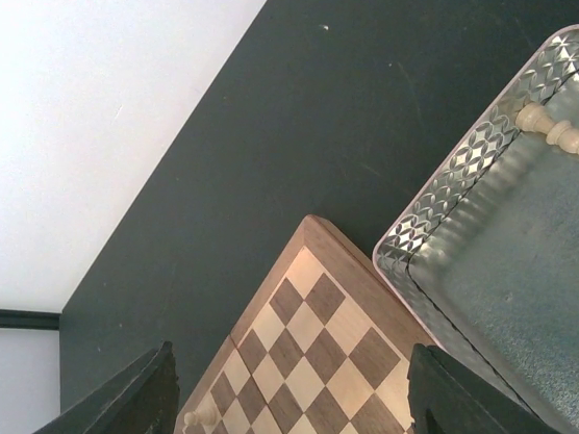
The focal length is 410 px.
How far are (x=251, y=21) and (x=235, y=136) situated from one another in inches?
7.55

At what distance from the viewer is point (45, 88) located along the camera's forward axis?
55.3 centimetres

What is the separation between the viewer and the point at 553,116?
248 millimetres

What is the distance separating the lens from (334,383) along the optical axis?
291mm

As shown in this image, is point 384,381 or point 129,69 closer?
point 384,381

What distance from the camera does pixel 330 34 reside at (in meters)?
0.426

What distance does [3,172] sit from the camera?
62.1cm

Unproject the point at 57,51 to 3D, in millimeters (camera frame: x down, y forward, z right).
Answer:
(-215, 525, -301)

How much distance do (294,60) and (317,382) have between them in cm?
33.9

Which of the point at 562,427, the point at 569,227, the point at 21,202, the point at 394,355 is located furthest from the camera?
the point at 21,202

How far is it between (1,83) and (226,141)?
30.9cm

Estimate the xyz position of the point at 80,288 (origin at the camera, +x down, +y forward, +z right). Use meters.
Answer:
(0.145, 0.805, -0.421)

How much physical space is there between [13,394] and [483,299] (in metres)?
0.890

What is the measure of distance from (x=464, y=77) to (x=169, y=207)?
1.424 feet

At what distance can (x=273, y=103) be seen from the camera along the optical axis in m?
0.470

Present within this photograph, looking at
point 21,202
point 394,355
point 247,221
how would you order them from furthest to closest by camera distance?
point 21,202, point 247,221, point 394,355

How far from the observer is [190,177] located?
1.879 feet

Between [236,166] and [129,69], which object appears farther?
[129,69]

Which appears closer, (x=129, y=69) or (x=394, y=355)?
(x=394, y=355)

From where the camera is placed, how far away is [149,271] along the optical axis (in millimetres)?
600

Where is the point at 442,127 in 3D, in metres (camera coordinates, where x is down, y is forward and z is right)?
(-0.067, 0.308, 0.114)

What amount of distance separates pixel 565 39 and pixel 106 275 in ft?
2.347

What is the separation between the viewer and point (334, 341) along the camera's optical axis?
30.0 centimetres
